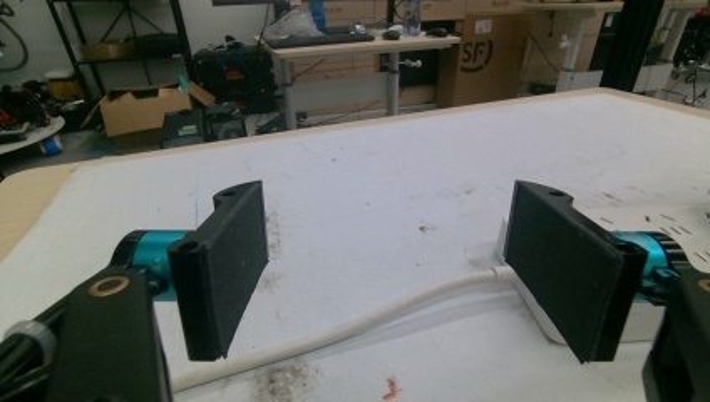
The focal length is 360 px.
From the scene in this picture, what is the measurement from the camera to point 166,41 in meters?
2.58

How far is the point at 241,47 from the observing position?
2584 mm

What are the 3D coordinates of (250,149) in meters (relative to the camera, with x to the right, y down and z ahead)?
(-0.127, -0.062, 0.441)

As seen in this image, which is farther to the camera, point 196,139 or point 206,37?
point 206,37

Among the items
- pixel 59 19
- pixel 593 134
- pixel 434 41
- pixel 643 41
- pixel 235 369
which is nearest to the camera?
pixel 235 369

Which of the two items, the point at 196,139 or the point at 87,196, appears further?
the point at 196,139

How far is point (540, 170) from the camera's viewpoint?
1.223 ft

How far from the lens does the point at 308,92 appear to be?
1890mm

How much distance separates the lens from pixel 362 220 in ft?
0.99

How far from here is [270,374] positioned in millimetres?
185

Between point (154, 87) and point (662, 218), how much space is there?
9.281ft

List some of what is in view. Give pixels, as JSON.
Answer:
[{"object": "round white cable", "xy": [335, 329]}]

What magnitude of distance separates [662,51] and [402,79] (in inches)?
64.43

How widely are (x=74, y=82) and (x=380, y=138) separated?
3.00m

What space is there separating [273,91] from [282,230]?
8.426 feet

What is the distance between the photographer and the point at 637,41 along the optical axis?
4.003 feet

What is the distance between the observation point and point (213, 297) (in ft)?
0.23

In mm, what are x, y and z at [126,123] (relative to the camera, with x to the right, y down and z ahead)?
(-1323, -450, 2086)
